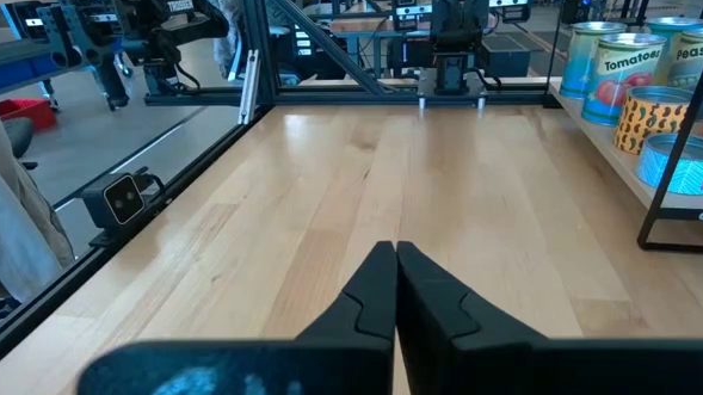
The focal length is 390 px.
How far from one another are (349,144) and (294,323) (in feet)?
1.12

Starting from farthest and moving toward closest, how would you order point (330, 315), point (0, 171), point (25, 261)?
1. point (25, 261)
2. point (0, 171)
3. point (330, 315)

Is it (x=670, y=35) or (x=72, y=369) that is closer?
(x=72, y=369)

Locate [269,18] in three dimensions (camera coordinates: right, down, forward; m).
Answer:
(-0.162, -0.353, 0.762)

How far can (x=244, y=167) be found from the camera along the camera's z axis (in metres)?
0.55

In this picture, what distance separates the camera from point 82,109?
353.5 cm

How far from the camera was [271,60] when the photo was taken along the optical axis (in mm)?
754

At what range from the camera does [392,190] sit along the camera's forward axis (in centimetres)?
46.4

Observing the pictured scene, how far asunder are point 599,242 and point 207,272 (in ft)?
1.20

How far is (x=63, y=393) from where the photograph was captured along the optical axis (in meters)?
0.26

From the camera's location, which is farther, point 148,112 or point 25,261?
point 148,112

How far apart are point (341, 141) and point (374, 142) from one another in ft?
0.17

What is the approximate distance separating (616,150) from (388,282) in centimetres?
44.8

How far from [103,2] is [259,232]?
57.1cm

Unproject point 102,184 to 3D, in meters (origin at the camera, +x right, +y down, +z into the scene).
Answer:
(-0.258, -0.014, 0.402)

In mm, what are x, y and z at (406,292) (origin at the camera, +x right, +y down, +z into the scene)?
(12, 21, 85)

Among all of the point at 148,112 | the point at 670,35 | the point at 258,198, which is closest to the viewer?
the point at 258,198

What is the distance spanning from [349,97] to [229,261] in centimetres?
48.0

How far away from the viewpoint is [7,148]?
86.2 cm

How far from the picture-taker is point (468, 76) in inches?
29.59

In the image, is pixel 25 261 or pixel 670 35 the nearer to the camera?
pixel 670 35

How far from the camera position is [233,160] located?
0.57 meters

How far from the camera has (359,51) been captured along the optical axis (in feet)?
6.61
